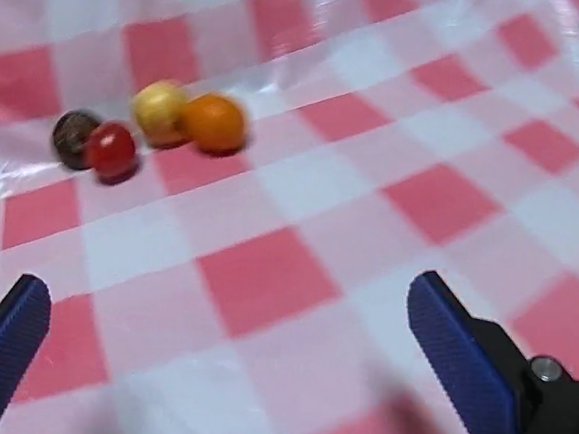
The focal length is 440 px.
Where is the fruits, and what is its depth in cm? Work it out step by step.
Position in the image: (155, 130)
Edge pixels: (161, 81), (161, 148)
Span in pixels = 148 - 81 = 67 px
True span: about 4.7 cm
Distance = focal length * true span / span in pixels = 440 * 4.7 / 67 = 30.9 cm
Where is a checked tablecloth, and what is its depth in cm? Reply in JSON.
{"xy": [304, 186], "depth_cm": 25.7}
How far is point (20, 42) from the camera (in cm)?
29.3
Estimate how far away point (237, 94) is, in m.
0.347
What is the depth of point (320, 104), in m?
0.331
